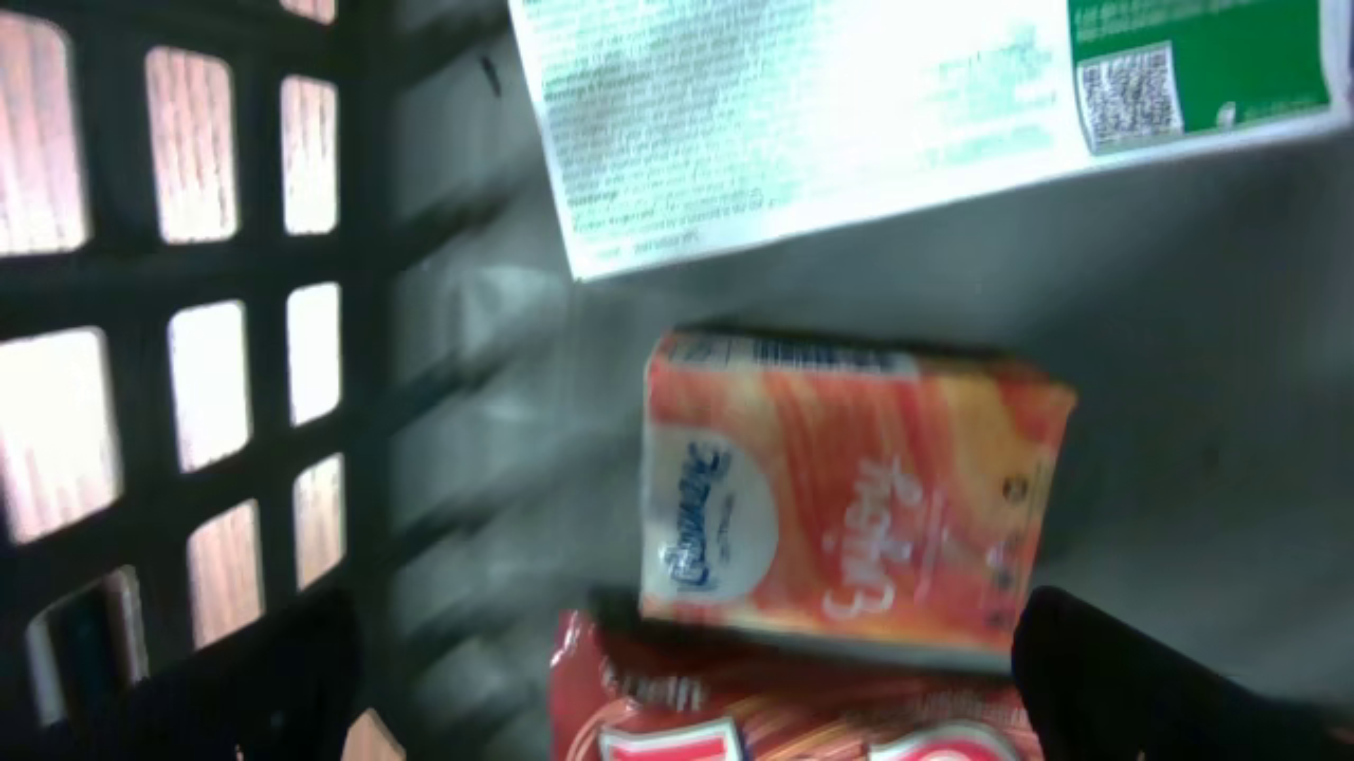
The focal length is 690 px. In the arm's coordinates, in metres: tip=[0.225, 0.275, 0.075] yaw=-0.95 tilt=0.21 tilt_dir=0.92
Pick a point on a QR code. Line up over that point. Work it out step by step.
QR code: pixel (1126, 83)
Going straight down, the gripper lands at: (689, 515)
Gap right in the picture ~ 0.066 m
Gap up in the picture ~ 0.075 m
Picture right, in the arm's axes = (cos(yaw), sin(yaw)) = (cos(-0.95), sin(-0.95)) = (0.582, -0.813)
Picture up, in the arm's axes = (-sin(yaw), cos(yaw)) = (0.813, 0.582)
Move = gap right * picture right + gap up * picture up = 0.066 * (0.582, -0.813) + 0.075 * (0.813, 0.582) = (0.099, -0.010) m
Target = tip + move = (0.225, 0.275) + (0.099, -0.010) = (0.324, 0.265) m
Length of the move = sqrt(0.099**2 + (-0.010)**2) = 0.100 m
Lined up before moving (within 0.02 m)? 0.100 >= 0.02, so no
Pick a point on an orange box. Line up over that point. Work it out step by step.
Orange box: pixel (849, 463)
Going straight down, the gripper lands at: (689, 515)
Gap right in the picture ~ 0.029 m
Gap up in the picture ~ 0.011 m
Picture right, in the arm's axes = (cos(yaw), sin(yaw)) = (cos(-0.95), sin(-0.95)) = (0.582, -0.813)
Picture up, in the arm's axes = (-sin(yaw), cos(yaw)) = (0.813, 0.582)
Move = gap right * picture right + gap up * picture up = 0.029 * (0.582, -0.813) + 0.011 * (0.813, 0.582) = (0.026, -0.017) m
Target = tip + move = (0.225, 0.275) + (0.026, -0.017) = (0.251, 0.258) m
Length of the move = sqrt(0.026**2 + (-0.017)**2) = 0.031 m
Lined up before moving (within 0.02 m)? 0.031 >= 0.02, so no
